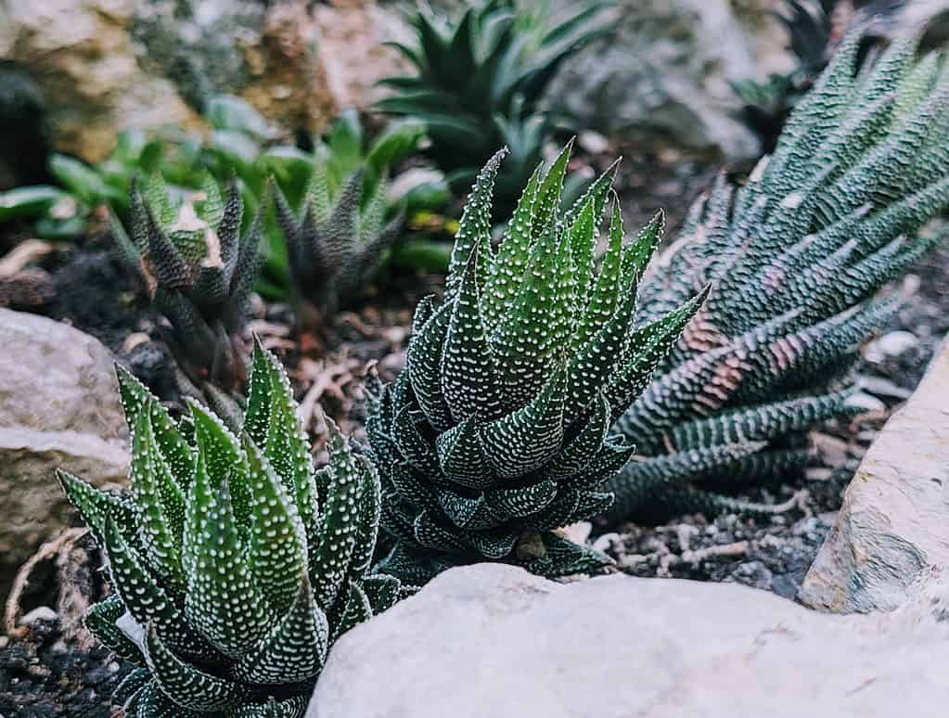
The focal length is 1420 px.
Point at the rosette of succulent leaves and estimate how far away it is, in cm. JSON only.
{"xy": [519, 384], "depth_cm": 37.7}
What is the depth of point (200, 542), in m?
0.33
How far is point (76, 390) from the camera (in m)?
0.46
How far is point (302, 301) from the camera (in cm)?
56.5
